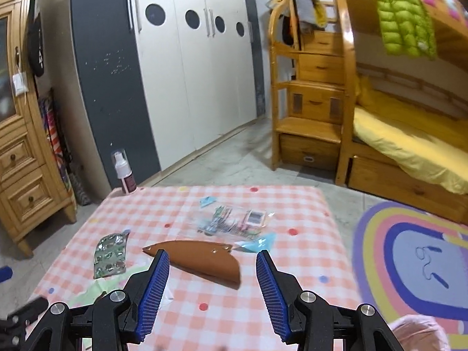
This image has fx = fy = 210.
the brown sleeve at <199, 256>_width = 4.6 centimeters
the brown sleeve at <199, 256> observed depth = 25.4 centimeters
